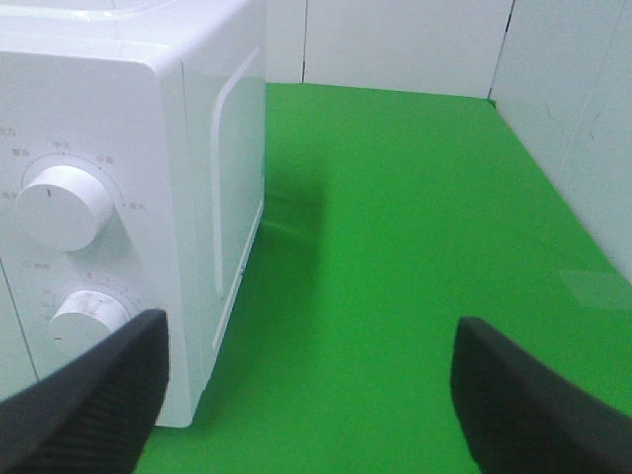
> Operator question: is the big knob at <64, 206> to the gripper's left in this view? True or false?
true
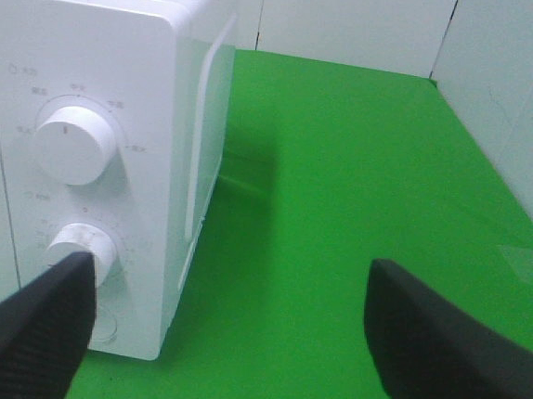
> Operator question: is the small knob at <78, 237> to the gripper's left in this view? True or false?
true
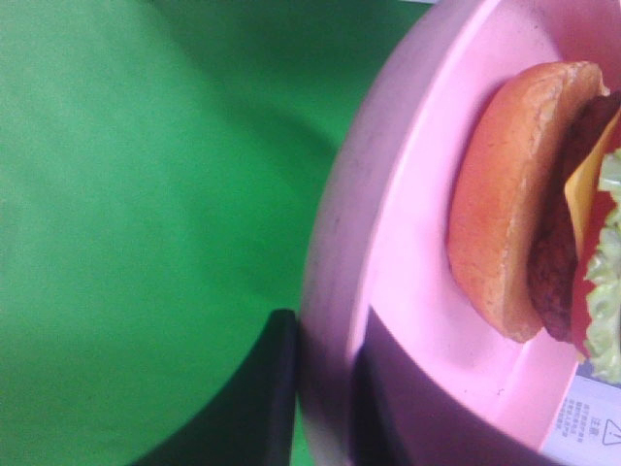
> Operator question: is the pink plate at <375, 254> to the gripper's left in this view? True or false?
false
